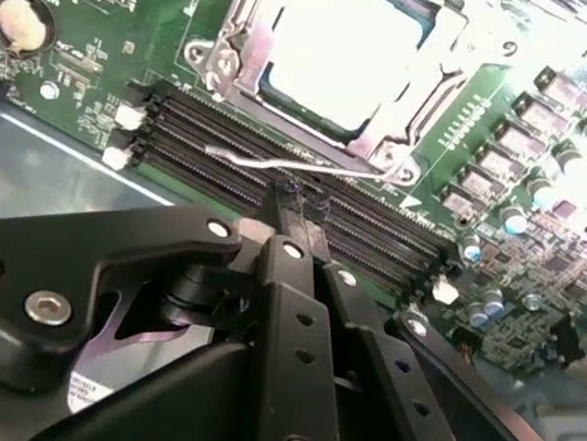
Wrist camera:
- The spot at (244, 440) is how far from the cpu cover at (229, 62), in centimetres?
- 15.0 cm
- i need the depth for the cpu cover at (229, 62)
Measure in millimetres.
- 186 mm
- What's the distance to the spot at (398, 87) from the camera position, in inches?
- 7.1 in
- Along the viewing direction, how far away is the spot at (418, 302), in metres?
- 0.222 m
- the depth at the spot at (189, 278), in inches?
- 4.1 in
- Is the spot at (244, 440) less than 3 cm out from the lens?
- No
